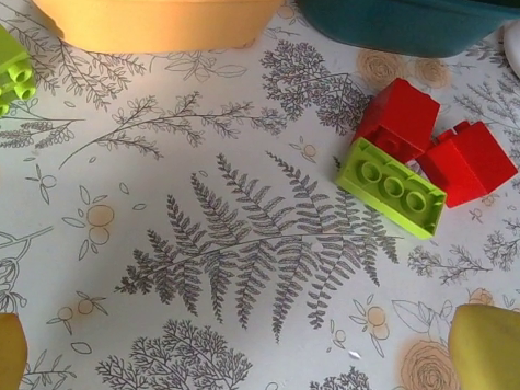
1. Would shoving the orange tub at (96,15) rightward bring it closer to the middle of the picture?
yes
2. Which vertical edge of the frame is not the closest one to the teal tub at (357,7), left or right?
left
3. Starting at the middle of the photo, does the path to the teal tub at (357,7) head towards or away from the right border?
towards
4. In a 1x2 grid whose cells are indexed by increasing x, which cell contains the orange tub at (96,15), column 1 or column 0?
column 0
